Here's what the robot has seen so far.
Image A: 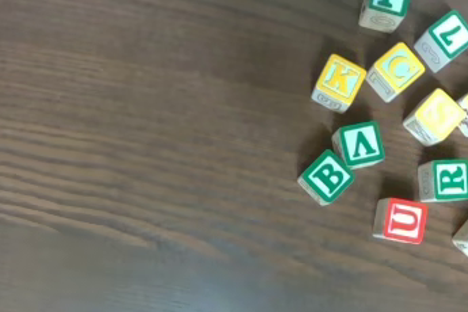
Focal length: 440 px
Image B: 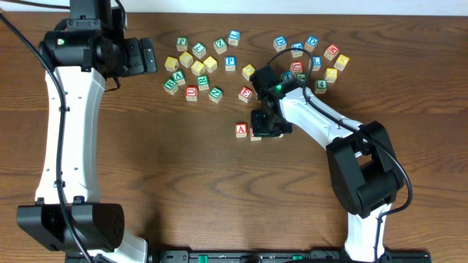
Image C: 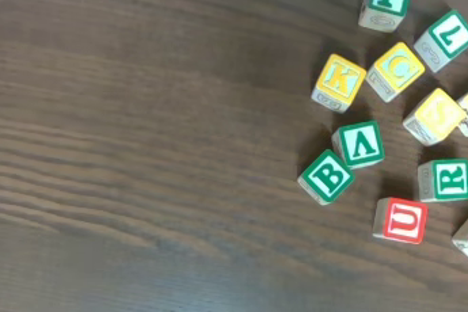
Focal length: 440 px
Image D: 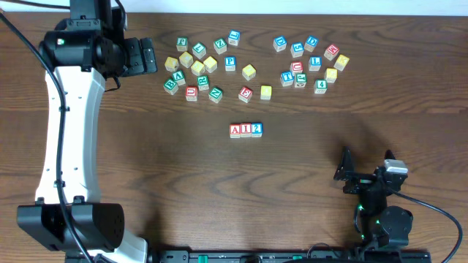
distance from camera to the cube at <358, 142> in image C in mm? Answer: 329 mm
